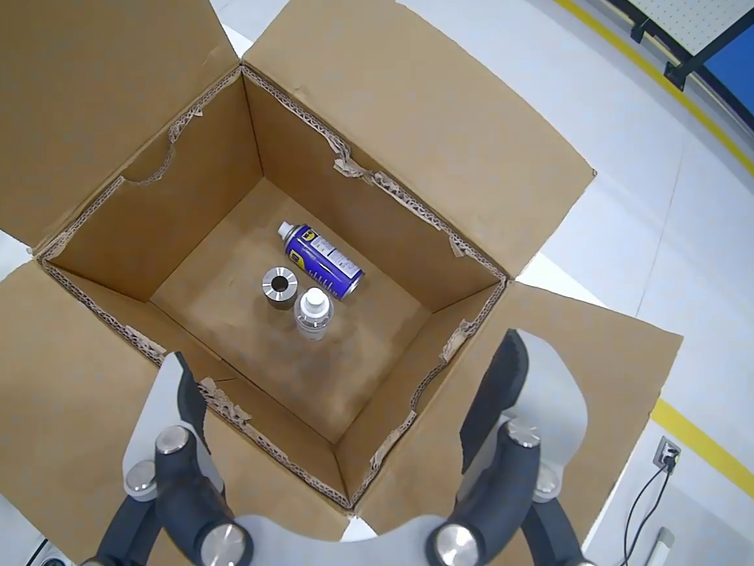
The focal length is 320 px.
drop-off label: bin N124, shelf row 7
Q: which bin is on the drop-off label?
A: bin N124
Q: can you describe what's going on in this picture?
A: a two-fingered gripper is positioned over an open box with its flaps folded out. inside are a blue spray can lying on its side, a short metal cylinder with a hole in it, and a clear bottle with a white top. around the box there's a pale floor with yellow lines.
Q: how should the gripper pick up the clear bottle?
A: grip it gently around its body and keep it upright, since squeezing hard could crush it or make it leak.
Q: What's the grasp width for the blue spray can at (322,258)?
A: 4.4 cm
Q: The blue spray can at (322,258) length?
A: 11.6 cm
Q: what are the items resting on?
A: they're on the bottom of an open brown cardboard box.
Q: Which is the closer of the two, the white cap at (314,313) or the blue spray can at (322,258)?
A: The white cap
